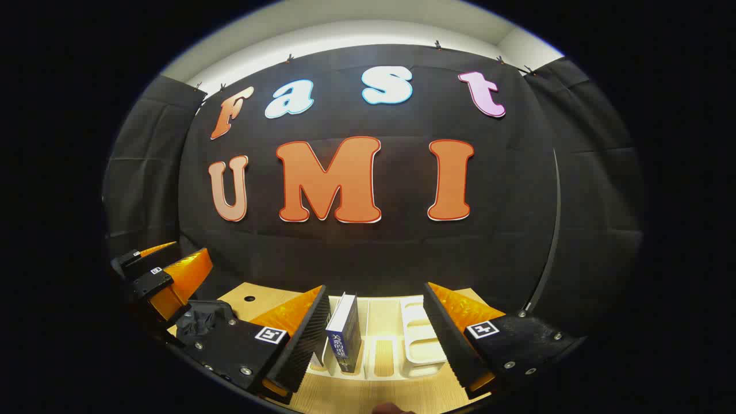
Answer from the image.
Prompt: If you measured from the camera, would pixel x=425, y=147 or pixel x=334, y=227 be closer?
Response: Pixel x=425, y=147, it seems.

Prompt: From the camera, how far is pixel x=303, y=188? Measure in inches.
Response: Pixel x=303, y=188 sits about 22.3in away.

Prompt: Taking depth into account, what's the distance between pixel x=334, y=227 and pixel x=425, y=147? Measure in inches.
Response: 16.1in or so.

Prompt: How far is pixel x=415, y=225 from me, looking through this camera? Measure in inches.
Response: Approximately 22.5in.

